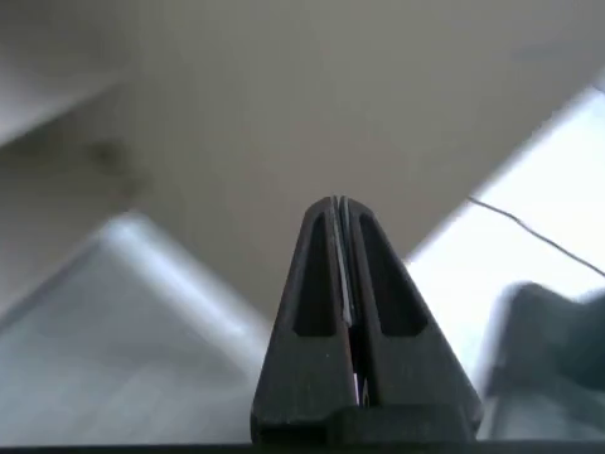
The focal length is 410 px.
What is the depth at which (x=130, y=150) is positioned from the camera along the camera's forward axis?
19.53 inches

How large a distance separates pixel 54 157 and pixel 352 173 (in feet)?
1.489

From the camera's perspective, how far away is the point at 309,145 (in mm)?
393

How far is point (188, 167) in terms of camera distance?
478 millimetres

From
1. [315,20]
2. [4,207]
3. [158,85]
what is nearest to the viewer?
[315,20]

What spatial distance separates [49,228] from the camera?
0.559 m

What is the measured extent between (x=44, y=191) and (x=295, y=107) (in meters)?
0.418

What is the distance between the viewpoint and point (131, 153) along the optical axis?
0.497m

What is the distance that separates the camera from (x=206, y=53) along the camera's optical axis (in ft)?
1.174

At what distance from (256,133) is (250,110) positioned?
0.025m

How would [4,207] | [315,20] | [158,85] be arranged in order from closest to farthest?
1. [315,20]
2. [158,85]
3. [4,207]

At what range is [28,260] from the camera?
0.530 metres

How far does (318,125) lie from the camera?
37.1 centimetres

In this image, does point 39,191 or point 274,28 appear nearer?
point 274,28

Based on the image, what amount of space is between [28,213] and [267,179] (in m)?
0.352

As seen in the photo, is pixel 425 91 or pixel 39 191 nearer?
pixel 425 91

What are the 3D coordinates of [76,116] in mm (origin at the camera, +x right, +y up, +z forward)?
(-277, 135, 503)

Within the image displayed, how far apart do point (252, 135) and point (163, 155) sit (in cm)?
13.3

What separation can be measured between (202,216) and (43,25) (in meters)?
0.260

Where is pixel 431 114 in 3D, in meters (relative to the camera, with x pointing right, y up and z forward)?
(0.100, 0.088, 0.317)

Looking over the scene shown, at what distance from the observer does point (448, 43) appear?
280 millimetres

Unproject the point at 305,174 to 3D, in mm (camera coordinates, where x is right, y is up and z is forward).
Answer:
(3, 53, 420)
